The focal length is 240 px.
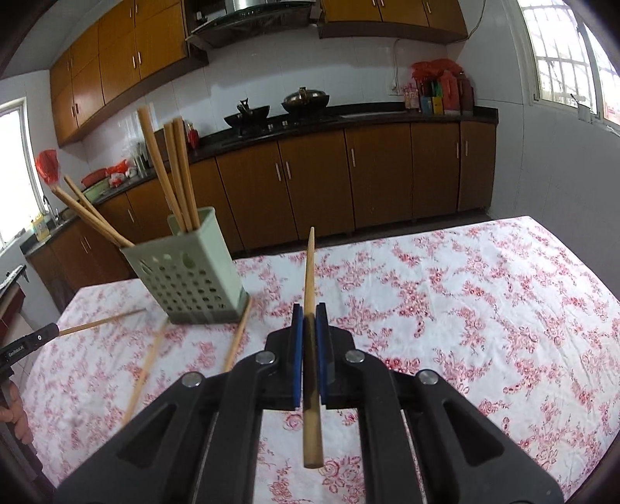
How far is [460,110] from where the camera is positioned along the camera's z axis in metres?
1.236

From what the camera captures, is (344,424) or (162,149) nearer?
(344,424)

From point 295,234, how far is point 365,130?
78.2 centimetres

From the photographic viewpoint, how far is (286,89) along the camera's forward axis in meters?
1.471

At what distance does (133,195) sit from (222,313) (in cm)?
153.7

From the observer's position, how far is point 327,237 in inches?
63.15

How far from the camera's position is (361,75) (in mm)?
1422

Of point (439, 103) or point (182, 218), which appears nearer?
point (182, 218)

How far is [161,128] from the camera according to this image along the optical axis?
1.517m

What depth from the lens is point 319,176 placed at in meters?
1.325

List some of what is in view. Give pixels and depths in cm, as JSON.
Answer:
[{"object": "table", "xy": [484, 310], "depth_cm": 23.3}]

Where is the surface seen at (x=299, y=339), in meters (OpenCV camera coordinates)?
(-0.004, 0.035, 0.092)

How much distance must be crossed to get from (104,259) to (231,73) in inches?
67.63

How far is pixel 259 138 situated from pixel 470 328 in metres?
1.283

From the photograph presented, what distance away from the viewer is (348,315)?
280 mm

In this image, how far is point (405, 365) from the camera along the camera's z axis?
0.677ft

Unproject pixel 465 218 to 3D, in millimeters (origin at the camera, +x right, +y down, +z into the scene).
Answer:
(1184, -263, 1512)

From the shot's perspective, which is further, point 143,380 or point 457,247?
point 457,247
